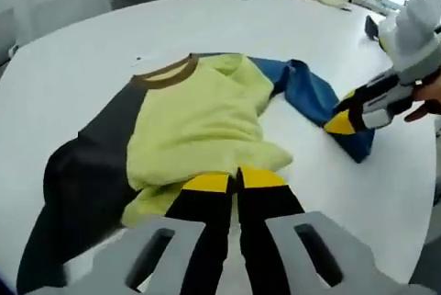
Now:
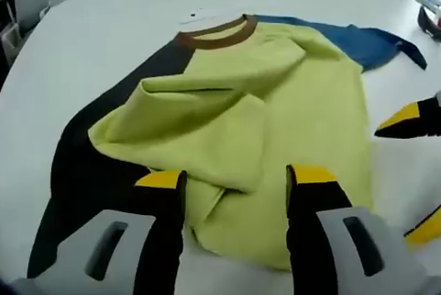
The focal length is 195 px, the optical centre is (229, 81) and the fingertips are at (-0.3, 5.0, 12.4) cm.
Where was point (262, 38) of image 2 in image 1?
[203, 73]
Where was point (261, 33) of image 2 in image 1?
[203, 69]
